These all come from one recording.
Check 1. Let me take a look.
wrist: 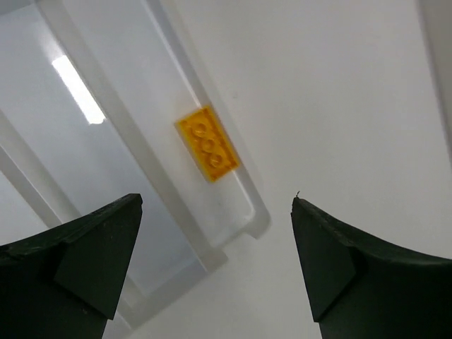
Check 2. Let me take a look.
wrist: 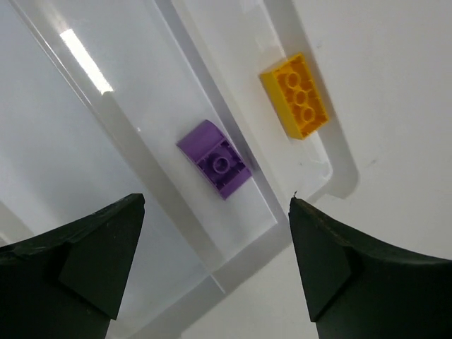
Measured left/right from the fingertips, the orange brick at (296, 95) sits 0.065 meters to the right.
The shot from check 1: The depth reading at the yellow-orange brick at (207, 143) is 0.259 meters.
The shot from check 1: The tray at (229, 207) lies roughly 0.149 meters from the fingertips.
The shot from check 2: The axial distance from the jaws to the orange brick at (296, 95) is 0.118 meters.
